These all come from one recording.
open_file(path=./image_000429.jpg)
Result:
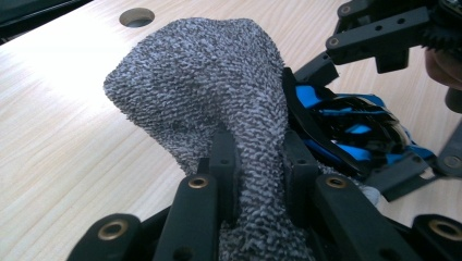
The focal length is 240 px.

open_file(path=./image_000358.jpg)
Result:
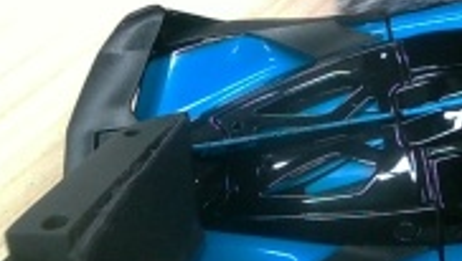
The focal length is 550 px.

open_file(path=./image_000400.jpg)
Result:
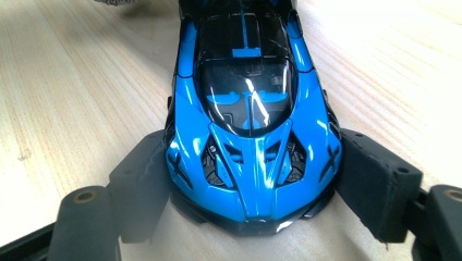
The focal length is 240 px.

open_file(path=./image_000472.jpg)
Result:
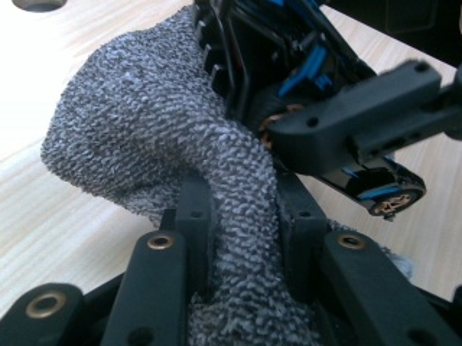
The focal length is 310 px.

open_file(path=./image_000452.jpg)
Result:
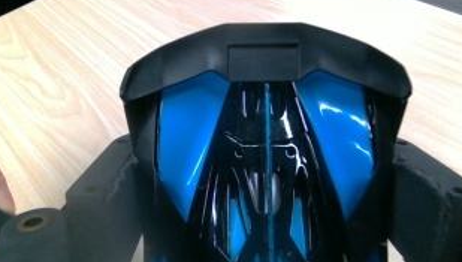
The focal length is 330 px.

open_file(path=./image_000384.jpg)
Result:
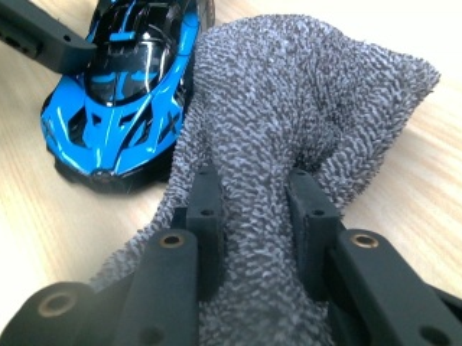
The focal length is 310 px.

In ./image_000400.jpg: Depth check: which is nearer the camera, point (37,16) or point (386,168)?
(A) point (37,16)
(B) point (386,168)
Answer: (B) point (386,168)
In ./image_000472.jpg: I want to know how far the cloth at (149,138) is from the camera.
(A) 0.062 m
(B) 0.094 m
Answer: (B) 0.094 m
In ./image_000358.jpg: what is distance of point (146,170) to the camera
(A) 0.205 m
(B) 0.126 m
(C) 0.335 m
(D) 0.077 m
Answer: (D) 0.077 m
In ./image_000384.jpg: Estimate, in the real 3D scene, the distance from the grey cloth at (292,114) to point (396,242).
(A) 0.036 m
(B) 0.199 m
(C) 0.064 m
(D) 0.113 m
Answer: (C) 0.064 m
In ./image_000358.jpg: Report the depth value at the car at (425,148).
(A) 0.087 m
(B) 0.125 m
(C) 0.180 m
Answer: (A) 0.087 m
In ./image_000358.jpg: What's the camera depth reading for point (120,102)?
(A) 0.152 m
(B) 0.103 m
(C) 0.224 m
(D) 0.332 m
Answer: (B) 0.103 m
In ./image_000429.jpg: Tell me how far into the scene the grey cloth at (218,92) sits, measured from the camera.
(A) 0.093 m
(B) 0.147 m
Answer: (A) 0.093 m
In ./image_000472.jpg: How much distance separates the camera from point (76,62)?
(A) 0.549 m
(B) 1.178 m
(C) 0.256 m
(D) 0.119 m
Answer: (C) 0.256 m
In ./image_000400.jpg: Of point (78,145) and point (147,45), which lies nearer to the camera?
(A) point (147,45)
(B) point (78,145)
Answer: (B) point (78,145)
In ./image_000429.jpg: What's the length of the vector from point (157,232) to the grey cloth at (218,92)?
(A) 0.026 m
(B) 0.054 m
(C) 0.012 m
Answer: (B) 0.054 m
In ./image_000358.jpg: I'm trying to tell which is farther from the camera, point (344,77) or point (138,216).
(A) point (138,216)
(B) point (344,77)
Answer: (B) point (344,77)
